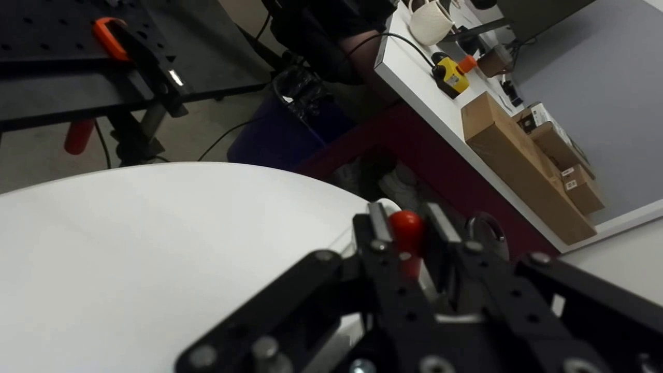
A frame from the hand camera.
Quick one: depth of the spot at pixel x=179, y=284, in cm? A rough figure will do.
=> 28 cm
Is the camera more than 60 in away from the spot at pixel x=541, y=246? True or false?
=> false
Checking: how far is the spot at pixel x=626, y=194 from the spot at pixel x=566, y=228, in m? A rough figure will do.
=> 0.18 m
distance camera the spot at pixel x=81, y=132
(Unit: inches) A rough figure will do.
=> 16 in
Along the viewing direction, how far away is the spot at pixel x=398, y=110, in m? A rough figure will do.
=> 0.91 m
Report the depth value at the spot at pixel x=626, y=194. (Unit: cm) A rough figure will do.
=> 102 cm
